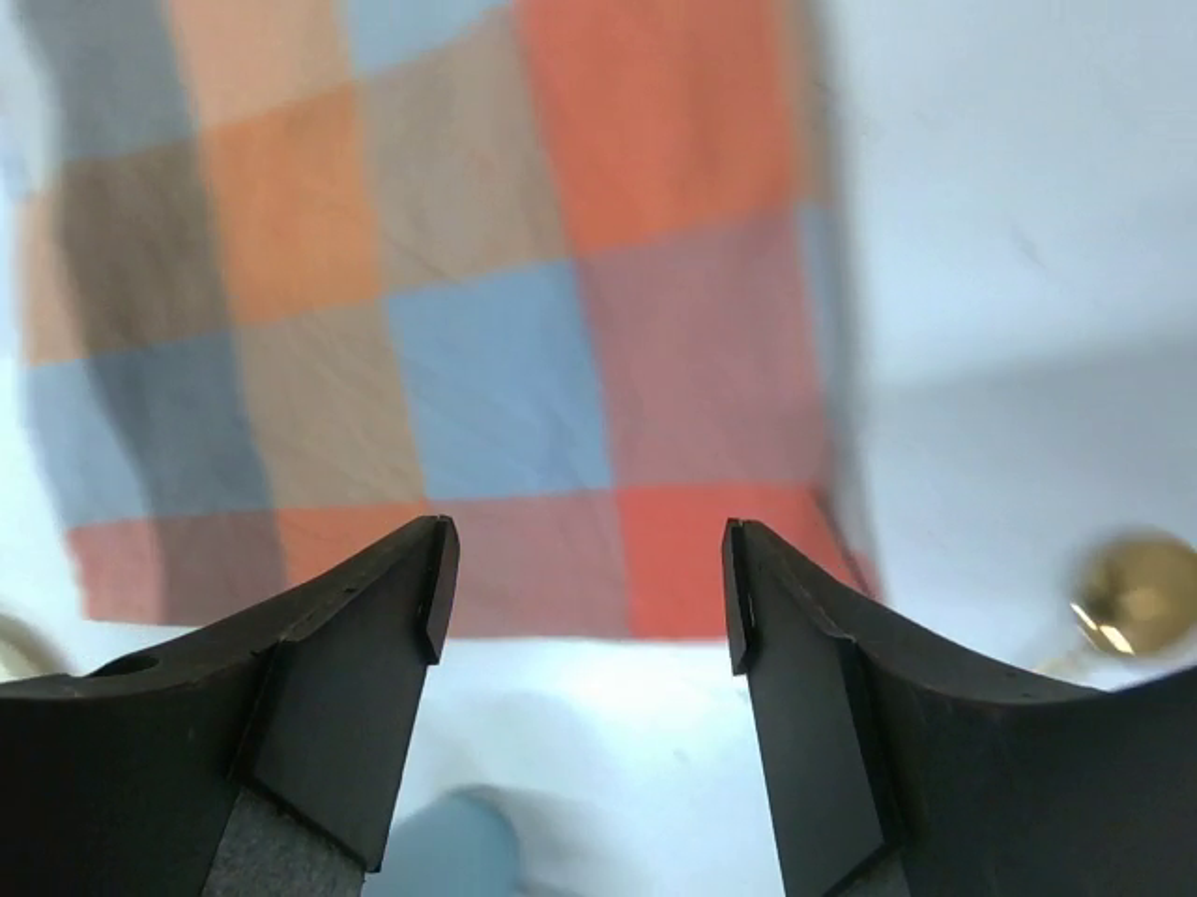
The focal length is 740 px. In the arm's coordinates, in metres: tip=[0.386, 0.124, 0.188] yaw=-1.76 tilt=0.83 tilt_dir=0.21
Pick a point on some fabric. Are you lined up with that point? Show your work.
Fabric: pixel (376, 262)
Spot straight below the gripper: (758, 446)
Gap right in the picture ~ -0.183 m
Gap up in the picture ~ 0.080 m
Picture right, in the arm's axes = (cos(yaw), sin(yaw)) = (cos(-1.76), sin(-1.76)) = (-0.188, -0.982)
Picture up, in the arm's axes = (-sin(yaw), cos(yaw)) = (0.982, -0.188)
Move = gap right * picture right + gap up * picture up = -0.183 * (-0.188, -0.982) + 0.080 * (0.982, -0.188) = (0.113, 0.165) m
Target = tip + move = (0.386, 0.124) + (0.113, 0.165) = (0.499, 0.289) m
Length of the move = sqrt(0.113**2 + 0.165**2) = 0.200 m
Lined up (within 0.02 m)? 0.200 >= 0.02, so no
